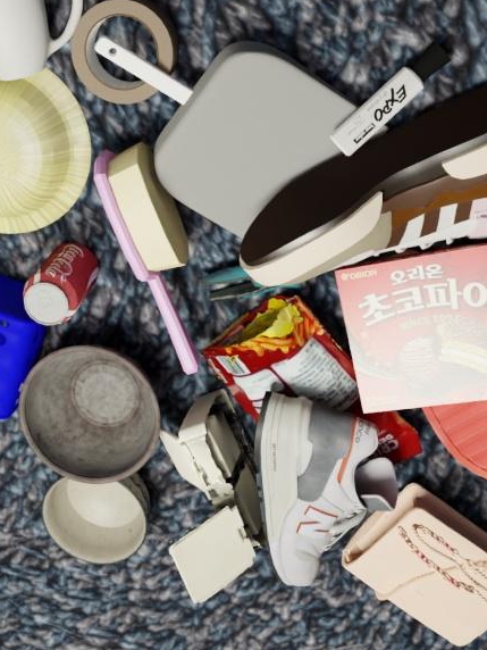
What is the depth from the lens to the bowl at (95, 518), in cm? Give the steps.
Opposite edges: (43, 518), (147, 518)
Real size parallel to the image plane ≈ 11.1 cm
Size in the image = 147 - 43 = 104 px
Focal length ≈ 1040 px
Depth = focal length × real size / size in the image = 1040 × 11.1 / 104 = 111.0 cm
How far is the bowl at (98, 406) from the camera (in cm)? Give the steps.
Opposite edges: (18, 414), (160, 414)
Real size parallel to the image plane ≈ 14.4 cm
Size in the image = 160 - 18 = 142 px
Depth = focal length × real size / size in the image = 1040 × 14.4 / 142 = 105.5 cm
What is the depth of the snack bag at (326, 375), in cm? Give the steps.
Opposite edges: (262, 302), (402, 461)
Real size parallel to the image plane ≈ 20.7 cm
Size in the image = √((402 - 262)² + (461 - 302)²) = 212 px
Depth = focal length × real size / size in the image = 1040 × 20.7 / 212 = 101.5 cm
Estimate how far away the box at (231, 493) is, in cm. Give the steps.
Opposite edges: (203, 395), (220, 591)
Real size parallel to the image plane ≈ 19.1 cm
Size in the image = √((220 - 203)² + (591 - 395)²) = 197 px
Depth = focal length × real size / size in the image = 1040 × 19.1 / 197 = 100.8 cm
